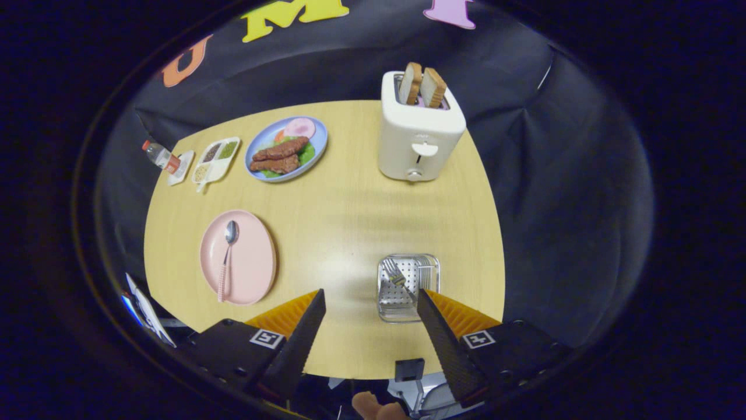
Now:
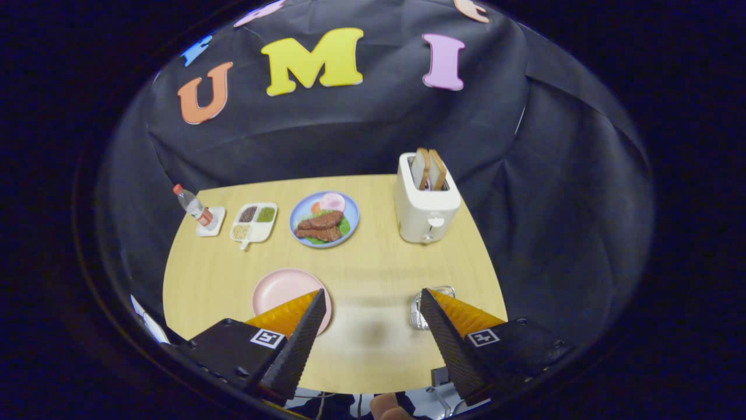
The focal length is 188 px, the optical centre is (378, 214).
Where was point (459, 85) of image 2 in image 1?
[470, 25]
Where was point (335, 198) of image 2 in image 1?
[304, 123]
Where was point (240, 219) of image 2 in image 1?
[204, 159]
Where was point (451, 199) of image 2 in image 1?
[450, 120]
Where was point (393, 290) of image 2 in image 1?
[360, 244]
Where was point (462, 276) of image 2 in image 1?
[457, 234]
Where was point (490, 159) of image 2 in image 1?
[506, 104]
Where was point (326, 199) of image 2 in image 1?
[292, 125]
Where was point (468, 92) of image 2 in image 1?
[482, 33]
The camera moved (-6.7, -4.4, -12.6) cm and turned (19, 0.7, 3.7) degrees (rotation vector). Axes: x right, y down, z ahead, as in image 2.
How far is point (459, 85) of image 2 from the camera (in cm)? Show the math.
Match in image 1: (470, 25)
Lens distortion: too large to triangulate
Depth ≈ 47.5 cm
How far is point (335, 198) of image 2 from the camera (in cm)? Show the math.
Match in image 1: (304, 123)
Lens distortion: too large to triangulate
Depth ≈ 56.3 cm
